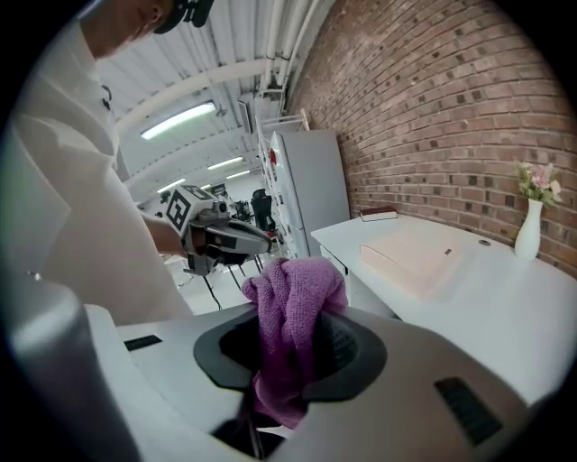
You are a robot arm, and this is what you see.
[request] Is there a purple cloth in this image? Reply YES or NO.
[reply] YES
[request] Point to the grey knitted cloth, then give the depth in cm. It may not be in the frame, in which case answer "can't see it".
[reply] can't see it
